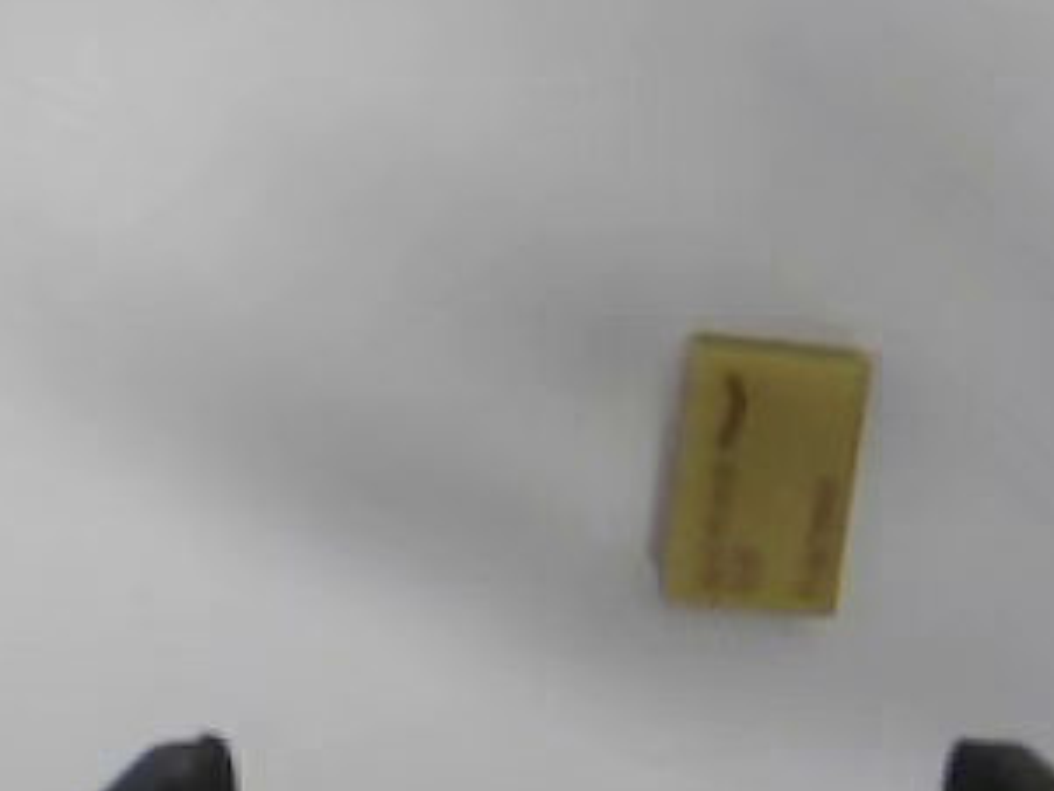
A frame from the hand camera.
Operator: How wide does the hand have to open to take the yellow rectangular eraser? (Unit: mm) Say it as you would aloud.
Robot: Twenty-one millimetres.
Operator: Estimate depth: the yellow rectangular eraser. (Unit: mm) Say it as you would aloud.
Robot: One hundred ninety-nine millimetres.
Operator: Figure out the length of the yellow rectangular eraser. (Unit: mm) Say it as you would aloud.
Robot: Thirty-two millimetres.
